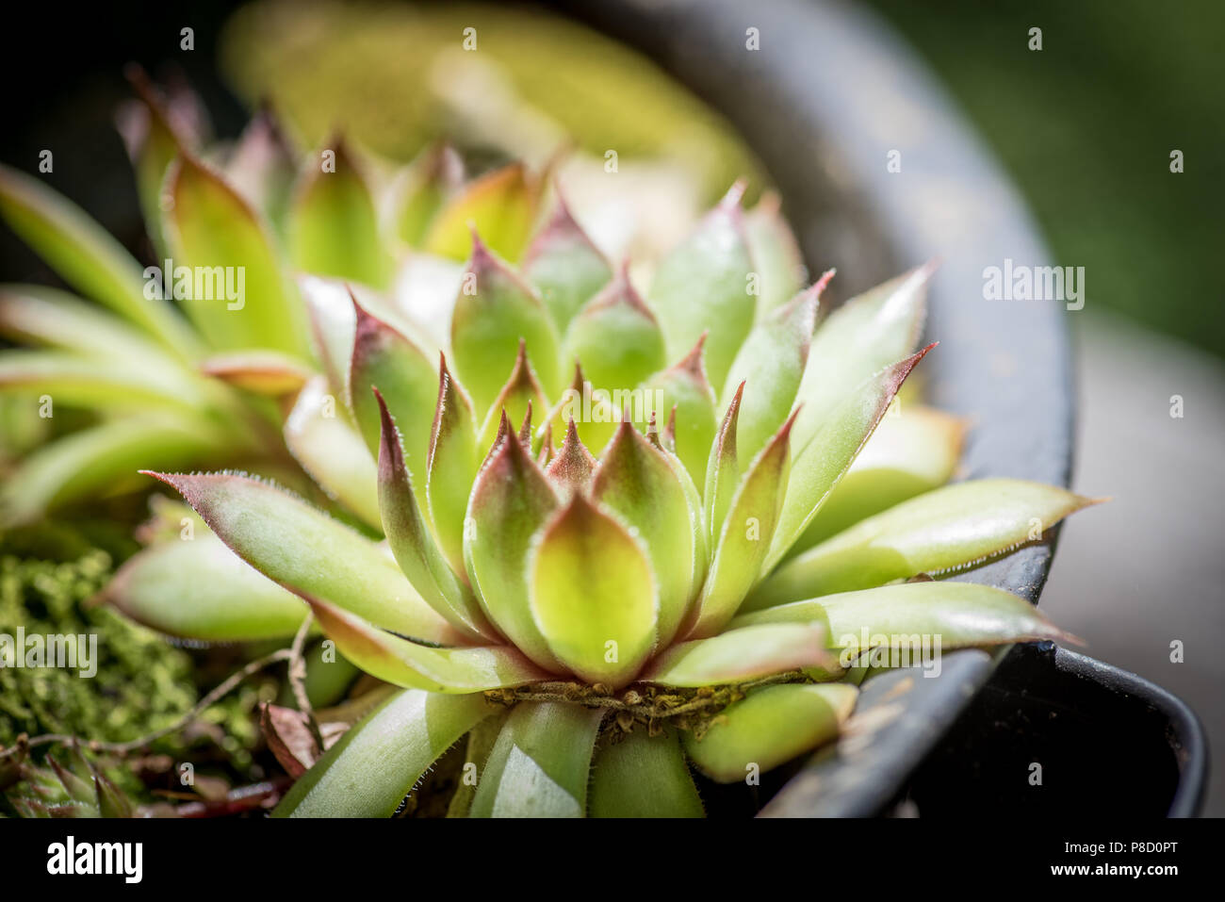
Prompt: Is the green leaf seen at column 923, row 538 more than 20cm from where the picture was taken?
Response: no

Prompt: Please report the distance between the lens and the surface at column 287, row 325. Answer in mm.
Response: 166mm

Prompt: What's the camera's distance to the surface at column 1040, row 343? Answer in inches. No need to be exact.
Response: 6in

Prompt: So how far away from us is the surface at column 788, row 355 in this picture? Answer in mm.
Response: 132mm

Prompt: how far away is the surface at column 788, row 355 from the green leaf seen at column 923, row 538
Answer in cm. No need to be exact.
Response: 2cm

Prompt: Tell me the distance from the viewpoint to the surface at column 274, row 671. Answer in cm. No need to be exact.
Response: 15cm

